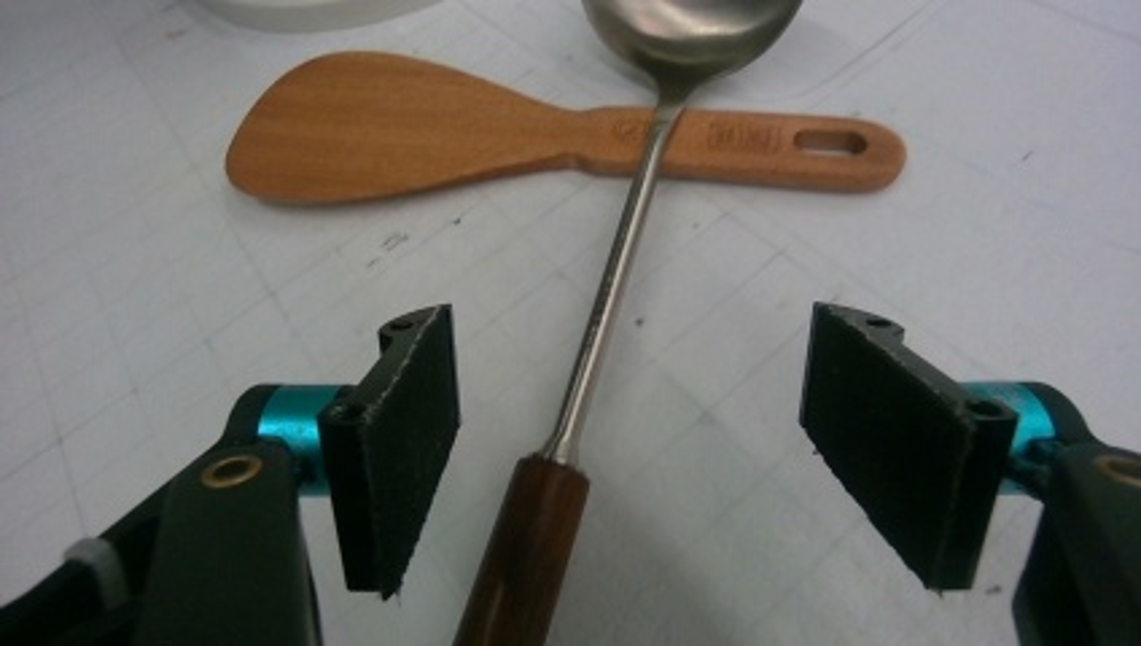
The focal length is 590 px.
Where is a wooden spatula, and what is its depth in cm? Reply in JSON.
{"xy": [375, 127], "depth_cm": 20.4}
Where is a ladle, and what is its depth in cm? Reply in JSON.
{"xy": [690, 41], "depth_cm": 18.1}
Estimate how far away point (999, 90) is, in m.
0.176
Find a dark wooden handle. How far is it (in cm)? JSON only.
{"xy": [512, 598], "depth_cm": 11.2}
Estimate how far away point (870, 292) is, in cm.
15.0
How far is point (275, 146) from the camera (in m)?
0.206
